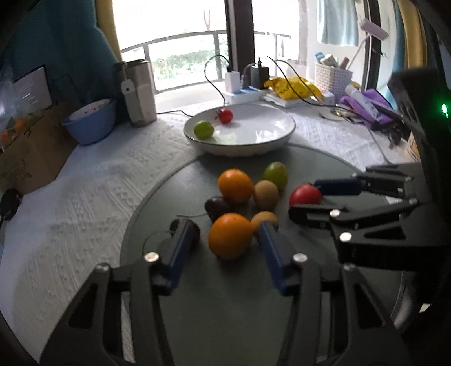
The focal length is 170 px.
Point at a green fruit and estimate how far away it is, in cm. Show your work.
Pixel: (276, 173)
Opposite edges: (266, 167), (287, 180)
Size in pixels = sqrt((287 - 266)**2 + (180 - 167)**2) = 25 px
Actual size ~ 2.6 cm
Depth = focal length * actual size / size in pixels = 170 * 2.6 / 25 = 17.7 cm
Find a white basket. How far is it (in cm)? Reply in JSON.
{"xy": [329, 79], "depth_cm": 35.6}
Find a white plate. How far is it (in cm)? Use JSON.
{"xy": [257, 129], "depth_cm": 28.4}
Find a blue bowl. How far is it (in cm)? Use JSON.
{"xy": [91, 124], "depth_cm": 28.3}
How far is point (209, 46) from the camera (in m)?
1.469
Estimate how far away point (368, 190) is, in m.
0.123
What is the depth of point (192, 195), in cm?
18.9
